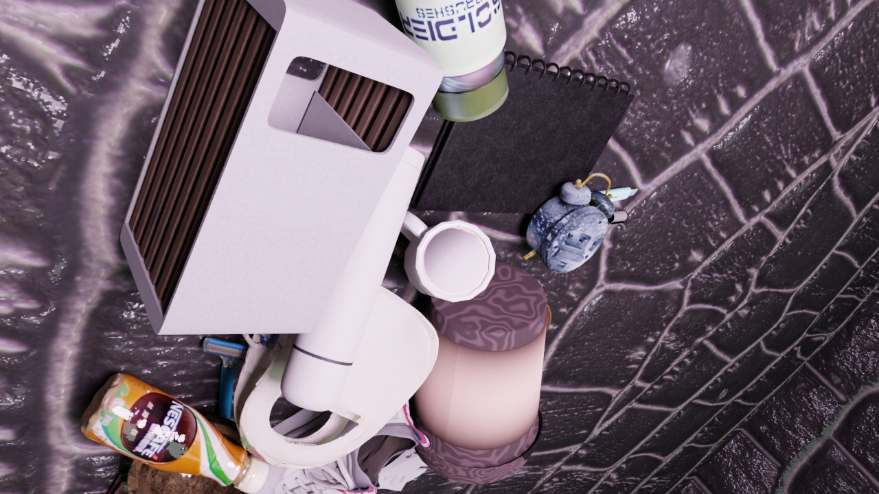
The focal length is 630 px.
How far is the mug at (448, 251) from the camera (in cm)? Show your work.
Opposite edges: (404, 257), (495, 257)
True size across the line of sight: about 8.9 cm
Size in pixels = 495 - 404 = 91 px
Distance from the camera = focal length * true size / size in pixels = 630 * 8.9 / 91 = 61.6 cm
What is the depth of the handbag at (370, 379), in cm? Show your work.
Opposite edges: (256, 456), (409, 303)
True size across the line of sight: about 21.5 cm
Size in pixels = sqrt((409 - 256)^2 + (456 - 303)^2) = 216 px
Distance from the camera = focal length * true size / size in pixels = 630 * 21.5 / 216 = 62.7 cm
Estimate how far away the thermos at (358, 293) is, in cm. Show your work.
Opposite edges: (410, 146), (300, 407)
True size across the line of sight: about 23.2 cm
Size in pixels = sqrt((410 - 300)^2 + (407 - 146)^2) = 283 px
Distance from the camera = focal length * true size / size in pixels = 630 * 23.2 / 283 = 51.6 cm
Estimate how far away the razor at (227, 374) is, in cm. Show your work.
Opposite edges: (235, 342), (220, 416)
True size across the line of sight: about 7.6 cm
Size in pixels = sqrt((235 - 220)^2 + (416 - 342)^2) = 76 px
Distance from the camera = focal length * true size / size in pixels = 630 * 7.6 / 76 = 63.0 cm
